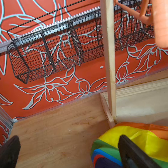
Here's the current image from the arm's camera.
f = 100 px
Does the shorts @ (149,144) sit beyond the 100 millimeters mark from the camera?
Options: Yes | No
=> Yes
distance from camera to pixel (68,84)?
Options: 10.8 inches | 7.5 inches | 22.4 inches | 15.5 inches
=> 22.4 inches
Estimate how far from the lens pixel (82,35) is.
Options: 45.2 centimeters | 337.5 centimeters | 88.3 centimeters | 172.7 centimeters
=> 45.2 centimeters
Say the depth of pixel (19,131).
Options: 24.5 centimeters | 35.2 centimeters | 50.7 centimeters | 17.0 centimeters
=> 50.7 centimeters
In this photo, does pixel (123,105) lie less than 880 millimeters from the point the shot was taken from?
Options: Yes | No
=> Yes
